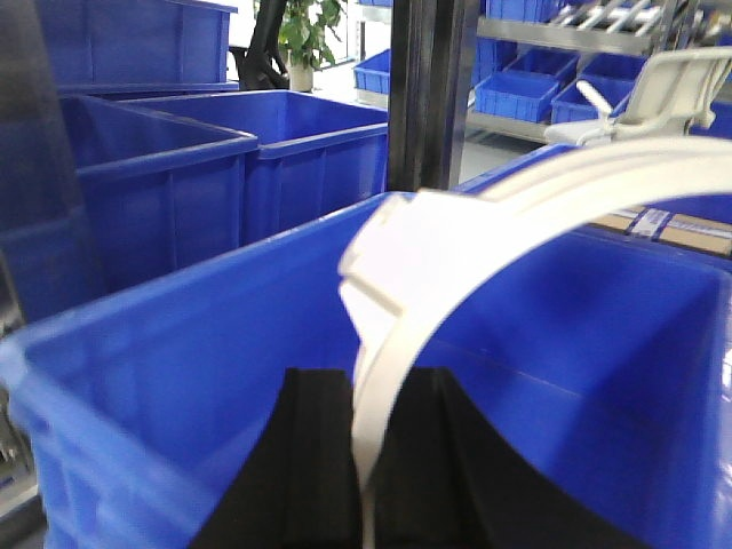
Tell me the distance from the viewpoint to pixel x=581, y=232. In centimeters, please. about 52.5 cm
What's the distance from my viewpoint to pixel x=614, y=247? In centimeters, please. about 50.3 cm
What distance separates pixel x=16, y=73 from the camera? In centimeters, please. about 31.7 cm
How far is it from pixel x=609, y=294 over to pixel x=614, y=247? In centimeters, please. about 4.4 cm
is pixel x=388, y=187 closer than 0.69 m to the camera no
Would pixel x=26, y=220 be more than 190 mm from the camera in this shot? yes
